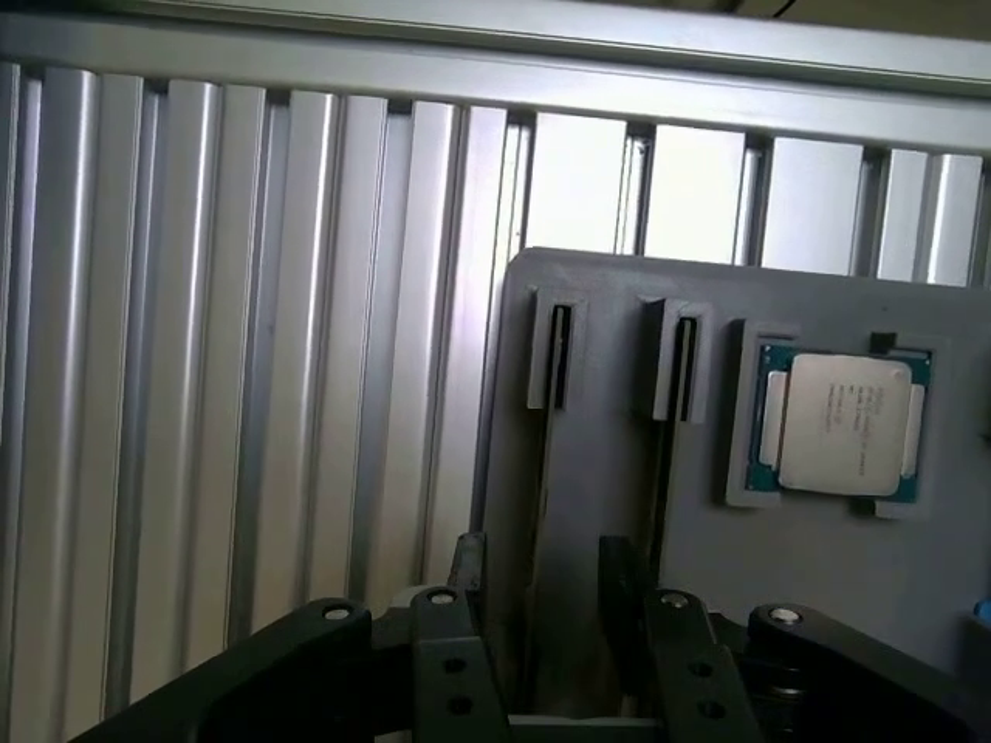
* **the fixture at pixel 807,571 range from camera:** 199mm
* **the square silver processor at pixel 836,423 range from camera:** 184mm
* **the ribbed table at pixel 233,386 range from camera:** 204mm
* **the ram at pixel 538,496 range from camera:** 196mm
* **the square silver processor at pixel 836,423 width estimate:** 38mm
